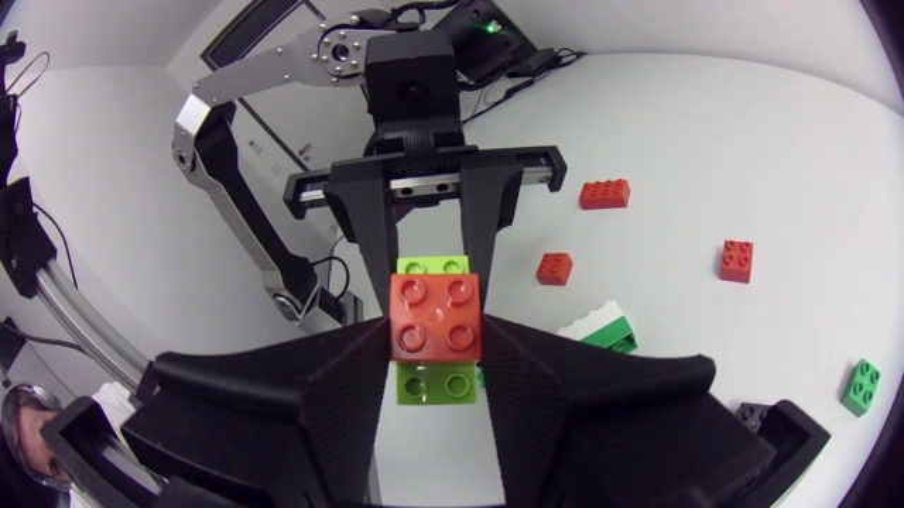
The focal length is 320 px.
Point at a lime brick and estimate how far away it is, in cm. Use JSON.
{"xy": [418, 263], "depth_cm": 13.4}
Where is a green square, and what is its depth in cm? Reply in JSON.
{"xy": [431, 383], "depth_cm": 12.0}
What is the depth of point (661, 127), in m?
0.385
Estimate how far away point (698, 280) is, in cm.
22.1
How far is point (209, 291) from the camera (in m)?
1.410
